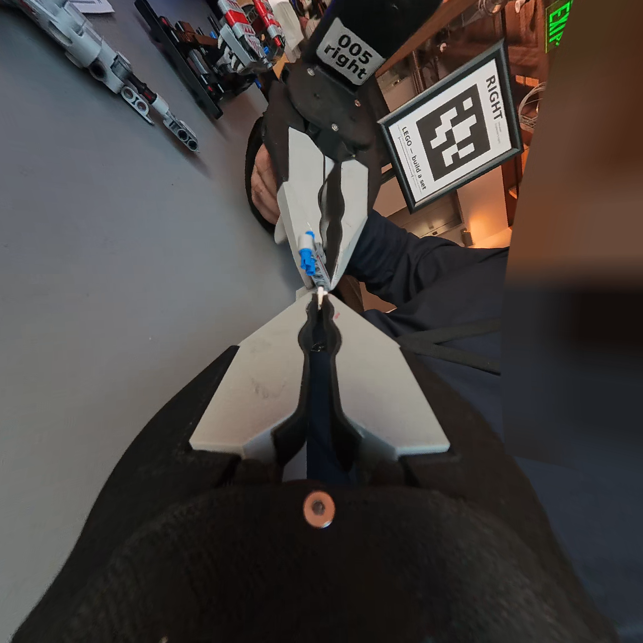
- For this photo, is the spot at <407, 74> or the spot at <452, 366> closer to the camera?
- The spot at <452, 366>.
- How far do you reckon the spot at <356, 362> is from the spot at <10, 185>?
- 141 mm.
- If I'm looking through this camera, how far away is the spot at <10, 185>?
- 99 mm.
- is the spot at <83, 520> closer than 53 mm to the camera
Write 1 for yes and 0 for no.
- 0
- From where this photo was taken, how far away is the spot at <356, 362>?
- 89 mm.
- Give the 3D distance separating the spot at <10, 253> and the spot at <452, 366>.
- 304 mm.
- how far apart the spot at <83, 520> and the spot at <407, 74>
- 6889 mm.
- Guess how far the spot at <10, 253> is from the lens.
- 91 mm.
